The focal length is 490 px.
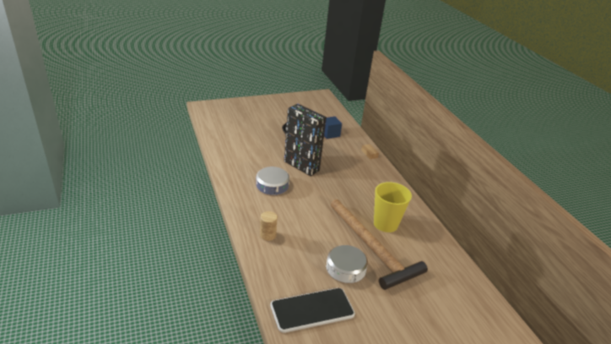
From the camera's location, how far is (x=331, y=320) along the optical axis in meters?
0.934

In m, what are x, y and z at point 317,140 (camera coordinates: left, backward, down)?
(-0.031, -1.269, -0.080)

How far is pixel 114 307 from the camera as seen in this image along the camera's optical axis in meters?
1.774

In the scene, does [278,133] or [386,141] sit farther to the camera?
[386,141]

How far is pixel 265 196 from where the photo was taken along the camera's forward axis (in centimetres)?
123.7

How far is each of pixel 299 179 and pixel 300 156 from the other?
0.062 m

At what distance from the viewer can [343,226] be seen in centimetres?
116.9

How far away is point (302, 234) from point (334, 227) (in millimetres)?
82

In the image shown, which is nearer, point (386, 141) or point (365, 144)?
point (365, 144)

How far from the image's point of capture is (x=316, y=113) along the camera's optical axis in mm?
1259

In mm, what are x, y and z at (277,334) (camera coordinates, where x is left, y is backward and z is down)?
(53, -906, 301)

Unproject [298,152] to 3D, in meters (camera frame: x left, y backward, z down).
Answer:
(0.019, -1.315, -0.052)

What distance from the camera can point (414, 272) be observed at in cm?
103.8

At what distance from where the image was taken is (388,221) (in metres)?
1.140

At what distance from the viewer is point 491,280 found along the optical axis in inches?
51.71

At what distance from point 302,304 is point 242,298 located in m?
0.962

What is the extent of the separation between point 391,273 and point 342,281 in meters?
0.103

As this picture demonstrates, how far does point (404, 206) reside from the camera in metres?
1.117

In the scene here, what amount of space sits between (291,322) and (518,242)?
2.025 ft

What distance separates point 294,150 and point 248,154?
0.145 meters
